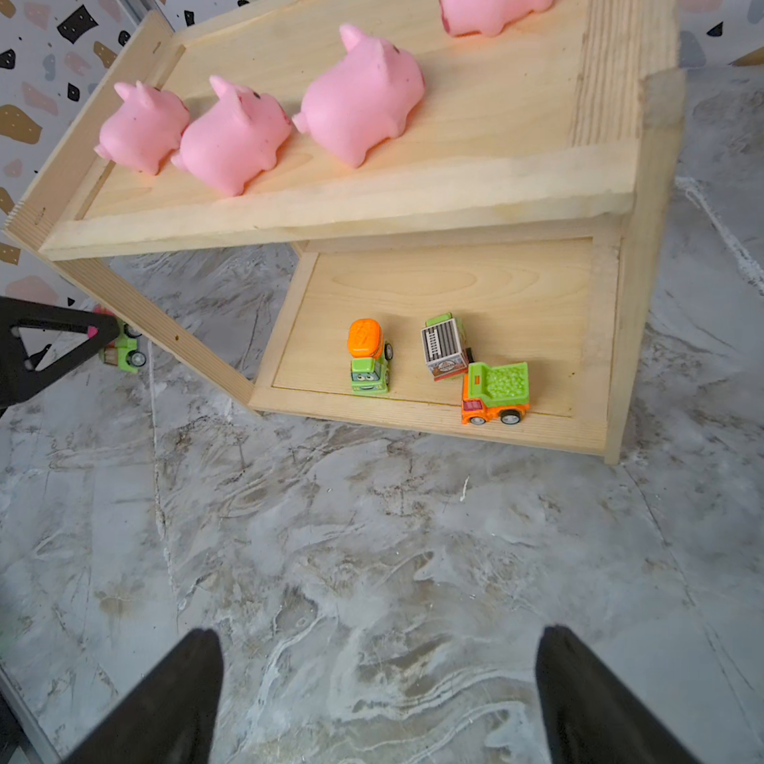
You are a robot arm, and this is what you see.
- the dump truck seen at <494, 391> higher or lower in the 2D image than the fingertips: Higher
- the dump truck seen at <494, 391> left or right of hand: Right
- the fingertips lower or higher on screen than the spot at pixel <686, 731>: Higher
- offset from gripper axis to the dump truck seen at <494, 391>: Right 2.8 inches; down 1.5 inches
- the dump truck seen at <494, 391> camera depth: 11.4 inches
